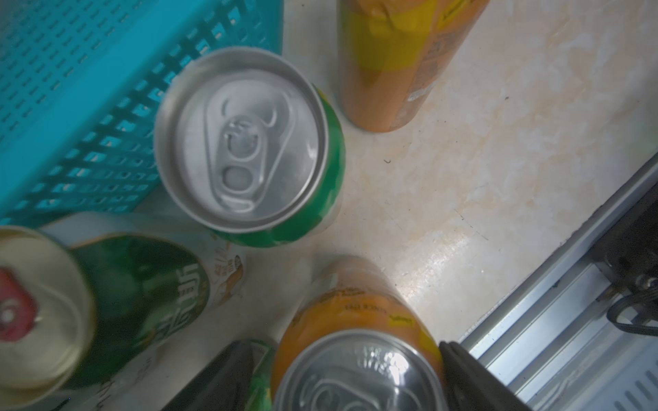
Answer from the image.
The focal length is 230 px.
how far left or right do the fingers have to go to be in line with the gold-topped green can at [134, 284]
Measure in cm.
left 7.3 centimetres

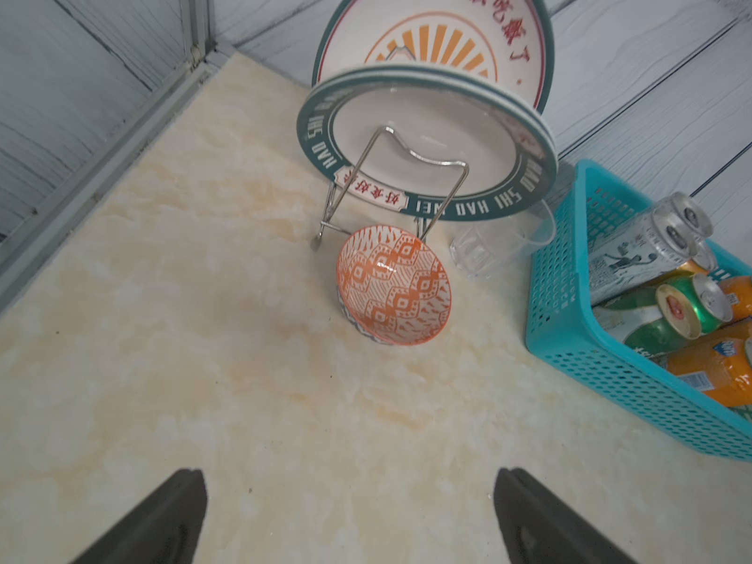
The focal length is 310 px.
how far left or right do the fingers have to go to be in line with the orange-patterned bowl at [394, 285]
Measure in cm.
right 5.7 centimetres

